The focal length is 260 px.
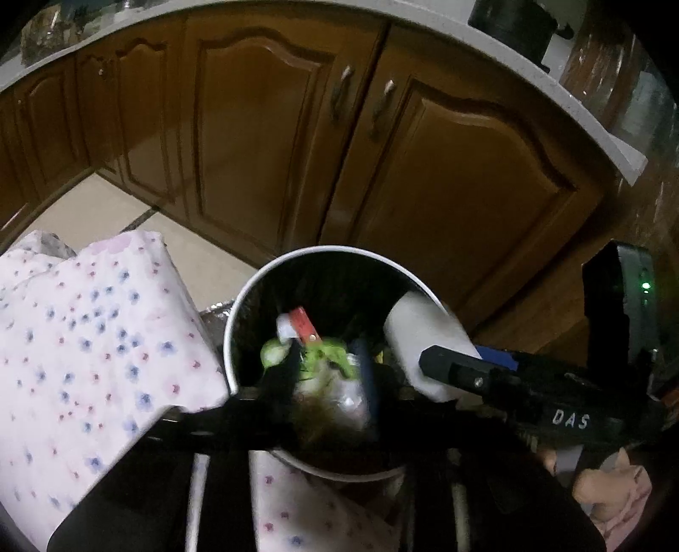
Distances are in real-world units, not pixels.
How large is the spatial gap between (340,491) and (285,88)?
558 millimetres

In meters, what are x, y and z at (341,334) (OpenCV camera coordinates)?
(0.017, 0.071, 0.333)

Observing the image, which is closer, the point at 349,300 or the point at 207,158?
the point at 349,300

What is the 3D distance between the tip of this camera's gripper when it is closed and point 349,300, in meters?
0.16

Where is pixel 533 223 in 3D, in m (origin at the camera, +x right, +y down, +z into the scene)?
(0.366, -0.100, 0.354)

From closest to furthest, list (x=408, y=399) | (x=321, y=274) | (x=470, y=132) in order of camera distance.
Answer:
(x=408, y=399), (x=321, y=274), (x=470, y=132)

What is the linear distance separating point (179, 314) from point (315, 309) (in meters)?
0.15

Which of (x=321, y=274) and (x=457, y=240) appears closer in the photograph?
(x=321, y=274)

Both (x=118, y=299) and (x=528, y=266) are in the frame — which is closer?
(x=118, y=299)

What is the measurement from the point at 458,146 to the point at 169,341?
45.0cm

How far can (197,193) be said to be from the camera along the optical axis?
677 mm

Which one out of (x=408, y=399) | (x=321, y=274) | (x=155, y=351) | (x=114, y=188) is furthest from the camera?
(x=114, y=188)

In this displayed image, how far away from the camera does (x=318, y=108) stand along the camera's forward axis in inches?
15.17

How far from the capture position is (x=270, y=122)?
43.9 centimetres

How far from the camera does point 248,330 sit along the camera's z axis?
0.20 meters

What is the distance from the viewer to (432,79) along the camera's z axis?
28.0 cm

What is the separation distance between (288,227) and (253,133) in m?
0.24

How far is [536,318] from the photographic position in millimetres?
472

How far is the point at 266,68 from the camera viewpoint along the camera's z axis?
1.160 ft

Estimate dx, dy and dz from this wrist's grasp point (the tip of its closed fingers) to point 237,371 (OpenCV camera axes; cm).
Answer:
(-6.1, 2.7, 3.2)

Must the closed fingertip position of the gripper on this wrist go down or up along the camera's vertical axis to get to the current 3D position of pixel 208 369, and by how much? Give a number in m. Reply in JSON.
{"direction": "down", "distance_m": 0.033}

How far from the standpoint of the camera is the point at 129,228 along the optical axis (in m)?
0.80

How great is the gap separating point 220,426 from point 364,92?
449mm

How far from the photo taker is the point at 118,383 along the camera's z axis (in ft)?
0.47

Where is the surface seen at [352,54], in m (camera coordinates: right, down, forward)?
(0.038, -0.348, 0.294)

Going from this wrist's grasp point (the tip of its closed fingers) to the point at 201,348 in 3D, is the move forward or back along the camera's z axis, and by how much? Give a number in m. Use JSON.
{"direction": "forward", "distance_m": 0.057}

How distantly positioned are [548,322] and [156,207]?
4.269ft
